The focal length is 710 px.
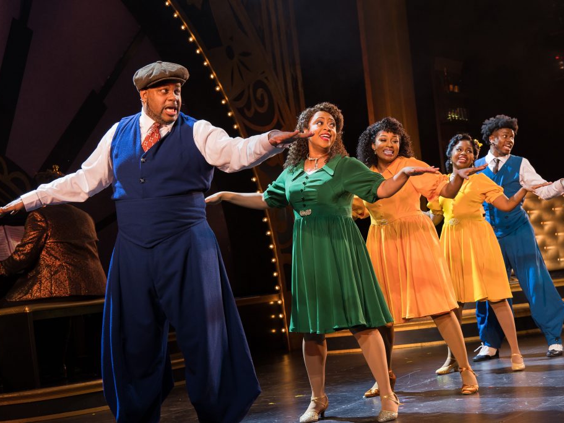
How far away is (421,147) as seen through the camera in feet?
24.8

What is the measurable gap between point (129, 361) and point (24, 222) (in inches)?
132

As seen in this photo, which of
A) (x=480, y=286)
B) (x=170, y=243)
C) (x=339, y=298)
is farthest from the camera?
(x=480, y=286)

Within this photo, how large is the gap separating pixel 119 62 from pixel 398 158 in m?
4.32

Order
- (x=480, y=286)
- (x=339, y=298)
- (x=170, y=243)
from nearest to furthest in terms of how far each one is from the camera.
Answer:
1. (x=170, y=243)
2. (x=339, y=298)
3. (x=480, y=286)

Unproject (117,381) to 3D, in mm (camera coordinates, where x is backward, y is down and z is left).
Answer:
(-2736, 656, 637)

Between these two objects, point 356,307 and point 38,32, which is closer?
point 356,307

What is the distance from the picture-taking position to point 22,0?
6898 millimetres

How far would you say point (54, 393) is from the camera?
14.9 feet

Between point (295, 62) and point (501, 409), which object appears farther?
point (295, 62)

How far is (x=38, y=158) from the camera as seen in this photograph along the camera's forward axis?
6904 millimetres

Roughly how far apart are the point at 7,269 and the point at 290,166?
2275 millimetres

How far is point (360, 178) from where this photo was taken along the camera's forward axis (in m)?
3.26

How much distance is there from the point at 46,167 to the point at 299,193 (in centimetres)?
432

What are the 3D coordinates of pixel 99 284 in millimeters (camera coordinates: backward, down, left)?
(-4992, 515, 1284)

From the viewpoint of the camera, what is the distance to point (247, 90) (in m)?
6.45

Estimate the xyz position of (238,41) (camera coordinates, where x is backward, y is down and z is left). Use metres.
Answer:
(-6.40, -1.54, 0.40)

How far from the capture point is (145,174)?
108 inches

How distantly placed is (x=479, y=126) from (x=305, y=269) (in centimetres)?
704

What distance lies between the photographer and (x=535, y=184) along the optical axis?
4434 mm

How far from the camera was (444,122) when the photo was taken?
8805mm

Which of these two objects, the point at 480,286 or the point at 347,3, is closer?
the point at 480,286

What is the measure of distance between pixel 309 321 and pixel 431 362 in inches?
81.2
